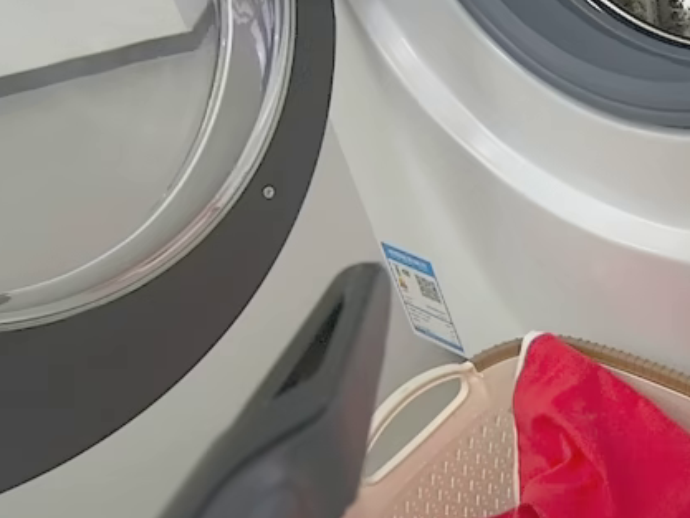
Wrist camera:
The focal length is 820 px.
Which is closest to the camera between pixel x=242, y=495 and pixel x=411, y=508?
pixel x=242, y=495
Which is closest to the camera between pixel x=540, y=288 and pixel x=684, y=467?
pixel x=684, y=467
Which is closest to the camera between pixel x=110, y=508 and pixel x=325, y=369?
pixel x=325, y=369
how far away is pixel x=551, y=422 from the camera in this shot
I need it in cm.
47.6 cm
